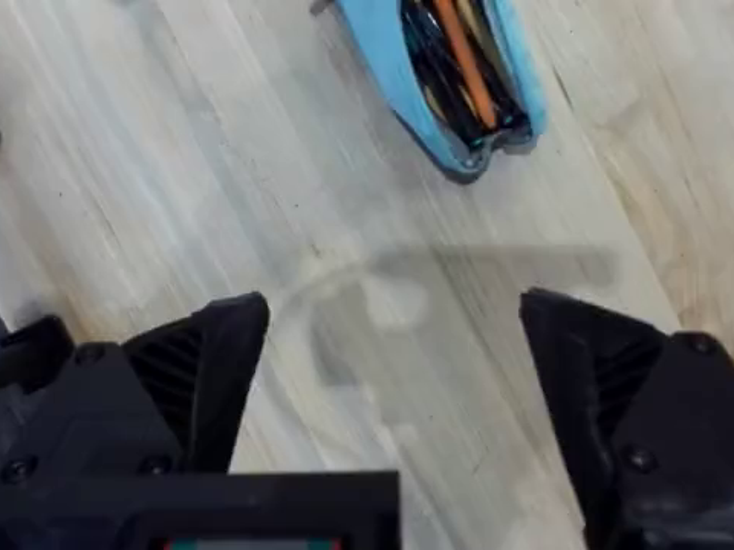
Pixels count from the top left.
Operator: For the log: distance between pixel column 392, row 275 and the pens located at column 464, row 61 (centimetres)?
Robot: 15.5 cm
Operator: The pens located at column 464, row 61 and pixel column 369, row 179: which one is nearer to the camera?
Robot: the pens located at column 464, row 61
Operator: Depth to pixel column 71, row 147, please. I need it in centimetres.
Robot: 42.0 cm
